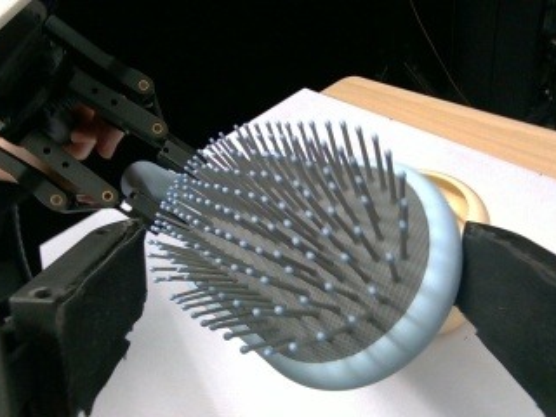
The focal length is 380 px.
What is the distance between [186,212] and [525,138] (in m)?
0.47

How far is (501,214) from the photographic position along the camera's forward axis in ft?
1.20

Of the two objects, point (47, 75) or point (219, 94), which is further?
point (219, 94)

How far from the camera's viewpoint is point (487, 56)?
1.32 meters

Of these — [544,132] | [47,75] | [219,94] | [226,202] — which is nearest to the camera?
[226,202]

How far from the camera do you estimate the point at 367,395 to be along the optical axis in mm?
281

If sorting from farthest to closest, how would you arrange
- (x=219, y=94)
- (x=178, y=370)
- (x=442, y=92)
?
(x=442, y=92) → (x=219, y=94) → (x=178, y=370)

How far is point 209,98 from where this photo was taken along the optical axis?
1.24m

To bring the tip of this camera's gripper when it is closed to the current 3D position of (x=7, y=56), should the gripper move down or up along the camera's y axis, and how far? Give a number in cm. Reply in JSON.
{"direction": "up", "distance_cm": 7.2}

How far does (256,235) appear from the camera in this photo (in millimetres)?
114

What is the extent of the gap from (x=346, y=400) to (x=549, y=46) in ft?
4.77

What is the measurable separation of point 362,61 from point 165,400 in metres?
1.50

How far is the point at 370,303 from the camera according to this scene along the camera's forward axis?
0.09m

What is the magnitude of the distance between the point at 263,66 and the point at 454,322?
117.6 cm

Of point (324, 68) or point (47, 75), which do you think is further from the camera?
point (324, 68)

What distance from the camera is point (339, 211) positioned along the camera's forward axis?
10.5 cm

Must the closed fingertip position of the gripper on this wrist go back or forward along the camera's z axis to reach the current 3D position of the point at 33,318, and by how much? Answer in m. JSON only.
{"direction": "back", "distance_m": 0.055}

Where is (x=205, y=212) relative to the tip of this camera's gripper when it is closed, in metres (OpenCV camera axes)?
(-0.029, -0.005, 0.016)

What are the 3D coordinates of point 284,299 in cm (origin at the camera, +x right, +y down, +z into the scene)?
(0.2, 2.5, 10.2)

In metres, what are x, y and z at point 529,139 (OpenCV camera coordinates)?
(0.297, -0.081, 0.457)

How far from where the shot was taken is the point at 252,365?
322 millimetres

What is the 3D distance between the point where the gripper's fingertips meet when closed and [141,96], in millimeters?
122

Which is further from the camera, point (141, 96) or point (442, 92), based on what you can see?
point (442, 92)

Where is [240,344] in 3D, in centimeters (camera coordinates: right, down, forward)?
(-3.4, 12.3, 33.9)

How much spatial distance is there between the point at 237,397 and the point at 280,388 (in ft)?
0.12

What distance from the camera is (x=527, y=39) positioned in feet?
4.00

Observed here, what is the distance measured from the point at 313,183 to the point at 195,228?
45mm
